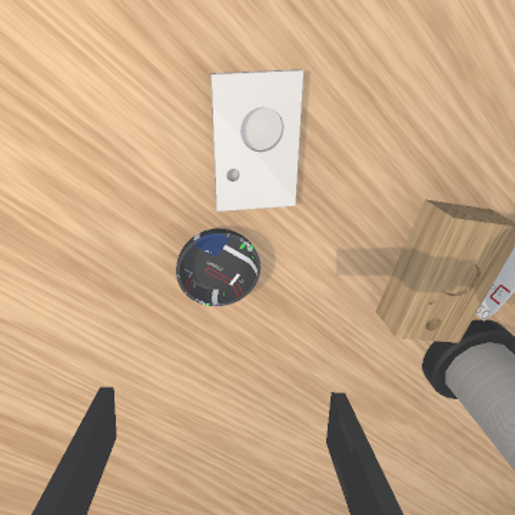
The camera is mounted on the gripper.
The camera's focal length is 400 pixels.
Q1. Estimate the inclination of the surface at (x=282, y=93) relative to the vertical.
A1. roughly 90°

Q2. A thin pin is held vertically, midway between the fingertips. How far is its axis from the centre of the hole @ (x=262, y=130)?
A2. roughly 7.7 centimetres

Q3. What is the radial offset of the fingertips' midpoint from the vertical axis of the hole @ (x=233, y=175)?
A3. roughly 4.2 centimetres

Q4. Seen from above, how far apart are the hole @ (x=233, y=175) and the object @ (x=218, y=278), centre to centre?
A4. roughly 7.2 centimetres

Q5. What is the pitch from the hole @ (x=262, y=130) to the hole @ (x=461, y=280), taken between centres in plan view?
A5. roughly 19.3 centimetres

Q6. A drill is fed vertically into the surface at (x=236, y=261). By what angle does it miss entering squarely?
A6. roughly 0°

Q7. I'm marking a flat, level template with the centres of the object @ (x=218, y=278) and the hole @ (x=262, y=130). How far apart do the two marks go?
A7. roughly 10.6 centimetres

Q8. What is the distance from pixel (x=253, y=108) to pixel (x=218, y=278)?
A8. roughly 13.3 centimetres

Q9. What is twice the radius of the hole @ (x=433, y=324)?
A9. roughly 1.3 centimetres

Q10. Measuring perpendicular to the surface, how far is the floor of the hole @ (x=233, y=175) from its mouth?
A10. roughly 0.7 centimetres

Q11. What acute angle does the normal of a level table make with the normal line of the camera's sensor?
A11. roughly 31°

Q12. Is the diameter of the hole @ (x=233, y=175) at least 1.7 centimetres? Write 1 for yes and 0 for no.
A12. 0

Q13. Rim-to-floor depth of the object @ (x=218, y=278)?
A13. roughly 1.5 centimetres

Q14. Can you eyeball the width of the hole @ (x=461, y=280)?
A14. roughly 3.1 centimetres

